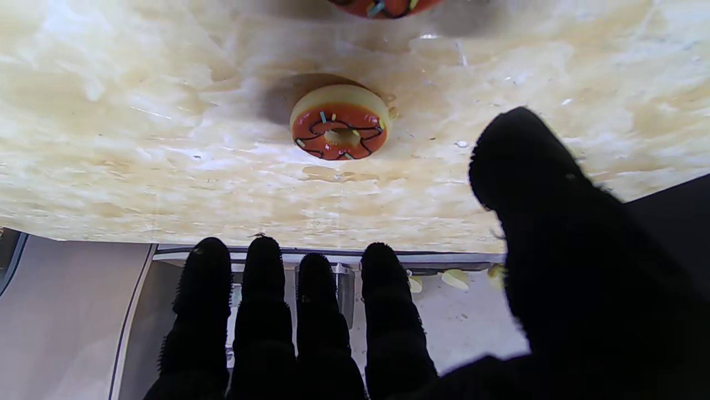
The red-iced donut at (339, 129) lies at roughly 14.3 centimetres from the camera.
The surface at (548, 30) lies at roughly 10.7 centimetres from the camera.
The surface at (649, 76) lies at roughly 12.6 centimetres from the camera.
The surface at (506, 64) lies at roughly 12.2 centimetres from the camera.
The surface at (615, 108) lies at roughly 14.7 centimetres from the camera.
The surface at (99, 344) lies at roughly 42.7 centimetres from the camera.
